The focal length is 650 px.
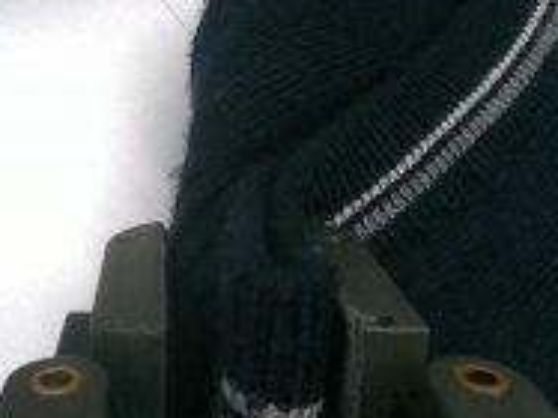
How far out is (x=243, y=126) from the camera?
0.407 ft

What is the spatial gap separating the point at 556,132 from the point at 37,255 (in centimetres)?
11.0

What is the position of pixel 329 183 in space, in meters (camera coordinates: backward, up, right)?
(-0.116, 0.004, 0.008)

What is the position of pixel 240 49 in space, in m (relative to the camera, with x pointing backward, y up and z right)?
(-0.140, 0.034, -0.009)

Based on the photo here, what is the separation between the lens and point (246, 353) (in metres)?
0.079

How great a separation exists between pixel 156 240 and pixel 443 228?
5.2cm

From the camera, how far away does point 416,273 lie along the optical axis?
114 millimetres

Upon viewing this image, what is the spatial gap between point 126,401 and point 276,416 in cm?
1.8

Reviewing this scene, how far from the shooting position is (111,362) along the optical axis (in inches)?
2.98

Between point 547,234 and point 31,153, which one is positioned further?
point 31,153

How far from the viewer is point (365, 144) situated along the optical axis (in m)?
0.123

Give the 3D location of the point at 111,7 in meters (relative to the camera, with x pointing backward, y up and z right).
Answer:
(-0.176, 0.056, -0.046)

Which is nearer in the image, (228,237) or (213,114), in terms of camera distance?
(228,237)

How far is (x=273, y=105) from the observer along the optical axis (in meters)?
0.129

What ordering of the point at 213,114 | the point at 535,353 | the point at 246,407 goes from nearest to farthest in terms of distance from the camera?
the point at 246,407 → the point at 535,353 → the point at 213,114

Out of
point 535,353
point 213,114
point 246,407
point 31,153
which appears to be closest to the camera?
point 246,407

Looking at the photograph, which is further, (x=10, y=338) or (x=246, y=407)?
(x=10, y=338)

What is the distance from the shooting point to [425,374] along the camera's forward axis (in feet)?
0.250

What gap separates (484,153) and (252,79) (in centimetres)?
4.7

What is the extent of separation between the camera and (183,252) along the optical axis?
0.100 metres

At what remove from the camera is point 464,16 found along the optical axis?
154 mm

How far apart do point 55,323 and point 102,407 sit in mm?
74

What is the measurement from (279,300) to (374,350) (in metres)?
0.012
